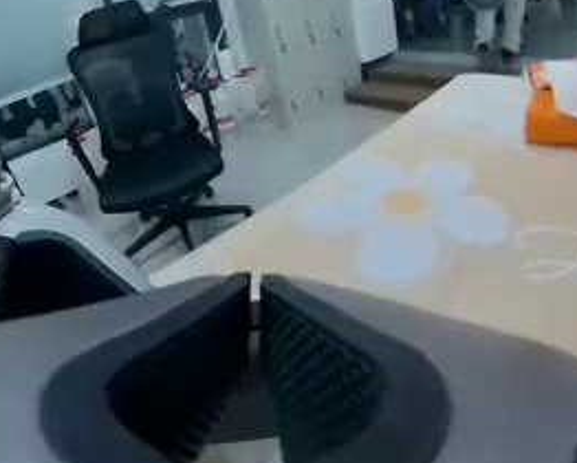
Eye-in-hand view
As far as I can tell, the point at 366,115 is 7.5 ft from the camera.
From the viewpoint of this photo, the point at 494,285 is 0.7 ft away.
The range from the camera to the point at 294,84 is 7.3 ft.
The distance of the point at 494,285 from the point at 366,115 is about 7.5 ft.
Depth-wise, of the point at 128,100 and the point at 168,230, the nearer is the point at 128,100.
From the viewpoint of this photo, the point at 395,230 is 0.9 ft away.
